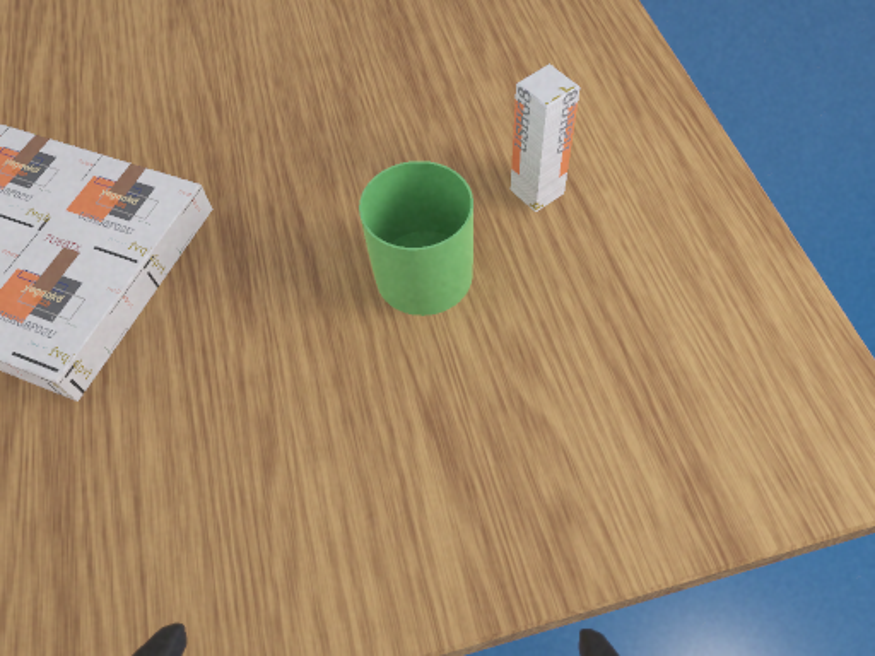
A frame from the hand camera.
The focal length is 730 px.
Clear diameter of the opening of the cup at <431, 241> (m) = 0.055 metres
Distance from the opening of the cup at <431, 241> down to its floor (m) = 0.056 metres
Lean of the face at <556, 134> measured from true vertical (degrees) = 0°
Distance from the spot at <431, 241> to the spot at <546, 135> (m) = 0.088 metres
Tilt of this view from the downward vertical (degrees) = 30°
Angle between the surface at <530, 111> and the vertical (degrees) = 0°
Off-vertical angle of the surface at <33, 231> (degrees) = 90°
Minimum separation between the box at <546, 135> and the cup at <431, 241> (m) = 0.050 metres
